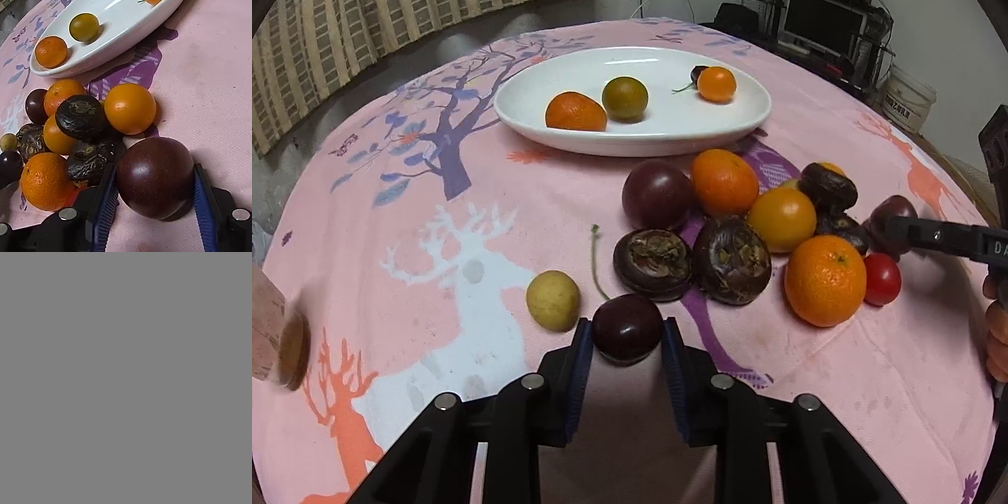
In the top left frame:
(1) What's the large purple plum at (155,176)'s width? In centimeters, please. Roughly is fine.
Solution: 4 centimeters or so.
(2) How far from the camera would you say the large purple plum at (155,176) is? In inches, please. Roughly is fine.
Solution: I'd say 4 inches.
